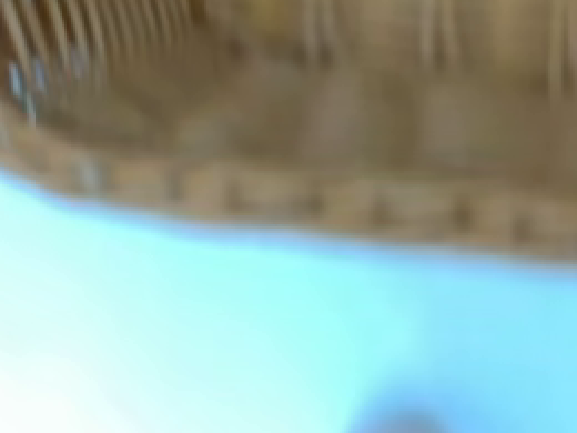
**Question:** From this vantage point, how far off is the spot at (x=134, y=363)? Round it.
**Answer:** 12 in

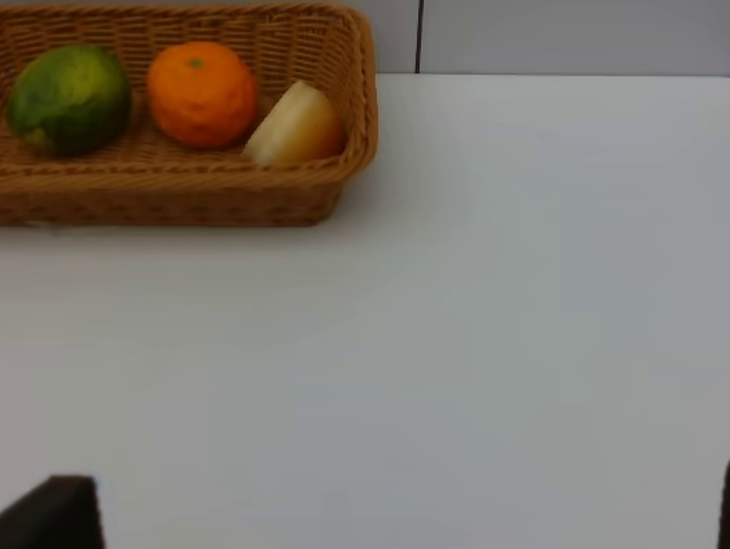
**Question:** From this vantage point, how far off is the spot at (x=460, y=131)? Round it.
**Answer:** 25 in

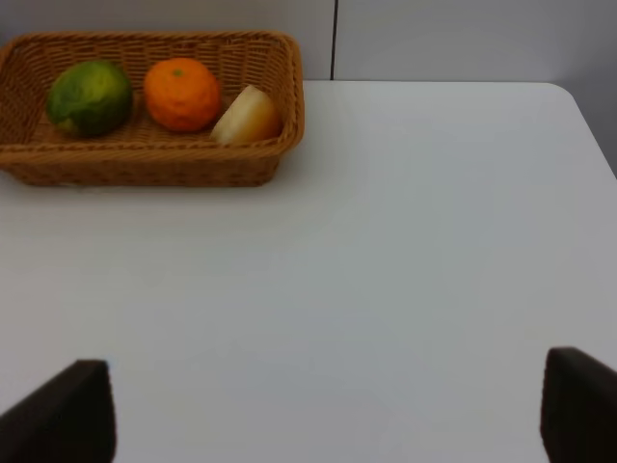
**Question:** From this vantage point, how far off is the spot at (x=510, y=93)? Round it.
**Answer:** 26 in

